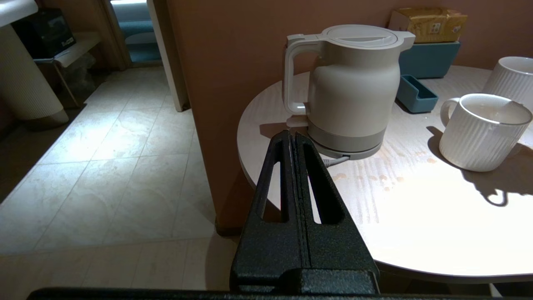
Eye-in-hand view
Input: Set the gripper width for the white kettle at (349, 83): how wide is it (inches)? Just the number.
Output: 7.0
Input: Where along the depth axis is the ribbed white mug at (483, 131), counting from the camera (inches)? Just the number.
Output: 15.3
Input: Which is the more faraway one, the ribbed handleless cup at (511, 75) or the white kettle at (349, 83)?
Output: ribbed handleless cup
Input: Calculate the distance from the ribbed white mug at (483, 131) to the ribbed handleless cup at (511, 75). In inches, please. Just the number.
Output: 9.1
